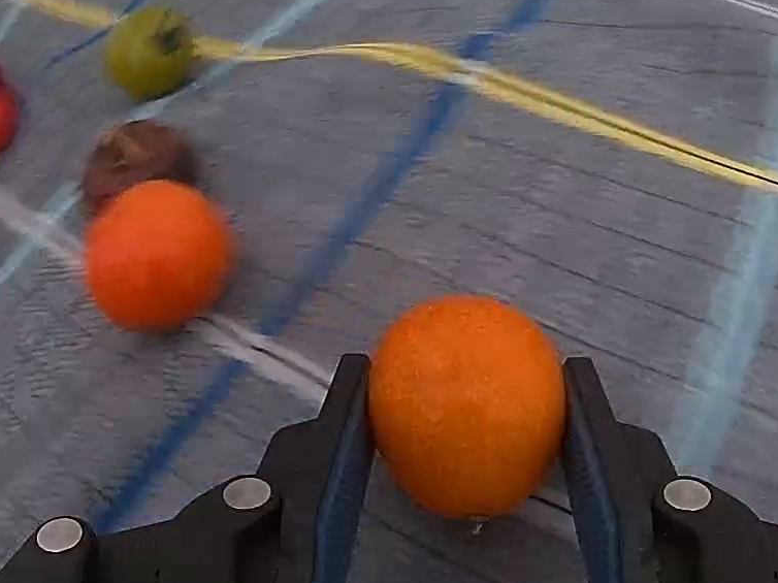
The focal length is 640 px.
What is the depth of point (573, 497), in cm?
9.5
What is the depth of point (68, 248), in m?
0.182
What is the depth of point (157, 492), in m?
0.126
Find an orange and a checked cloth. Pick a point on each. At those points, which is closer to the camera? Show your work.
Orange: at (466, 403), depth ≈ 9.7 cm
Checked cloth: at (771, 128), depth ≈ 18.2 cm
Compare the depths: 9.7 < 18.2
Closer to the camera: orange
